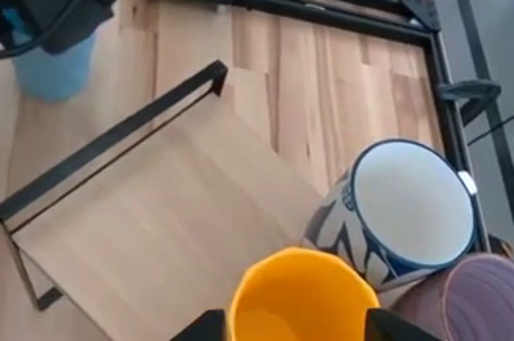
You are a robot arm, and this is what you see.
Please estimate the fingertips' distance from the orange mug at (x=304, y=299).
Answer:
208 mm.
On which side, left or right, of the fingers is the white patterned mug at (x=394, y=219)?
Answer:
Right.
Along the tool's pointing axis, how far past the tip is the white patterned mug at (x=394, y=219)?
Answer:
185 mm.
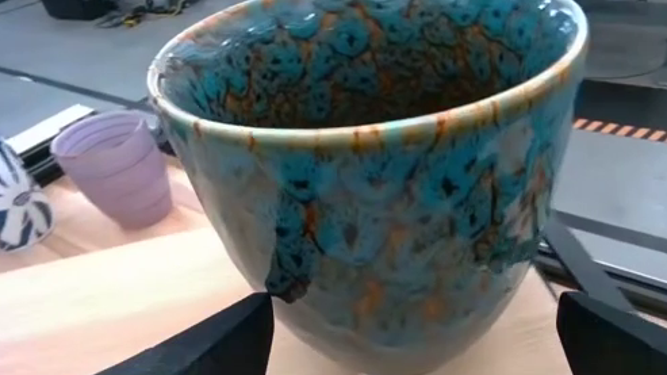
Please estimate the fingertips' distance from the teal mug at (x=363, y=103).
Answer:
94 mm.
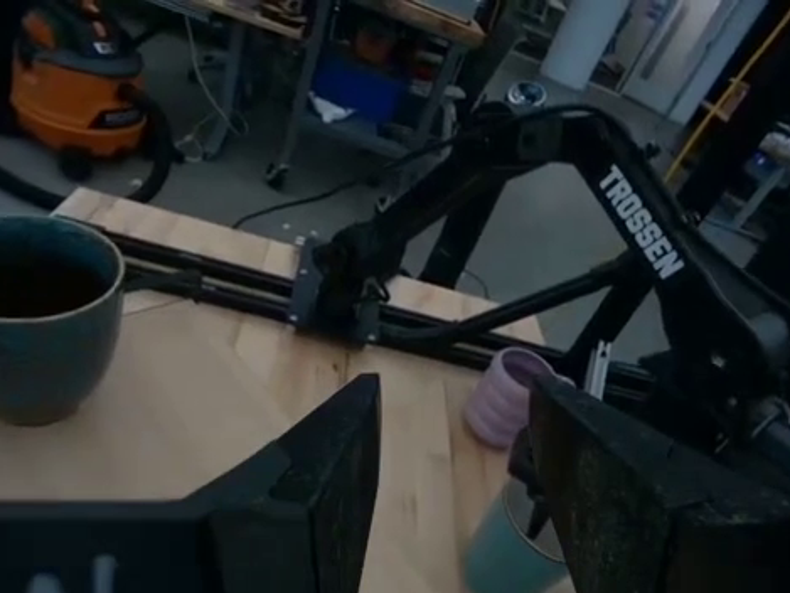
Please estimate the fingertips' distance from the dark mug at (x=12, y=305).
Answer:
365 mm.
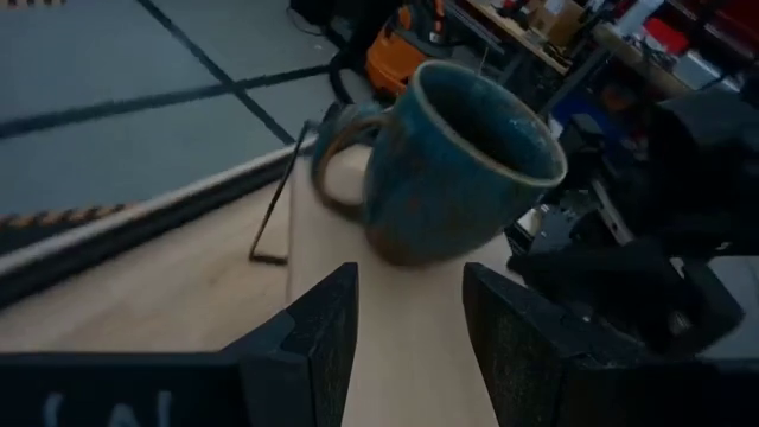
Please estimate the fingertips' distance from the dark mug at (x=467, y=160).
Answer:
85 mm.
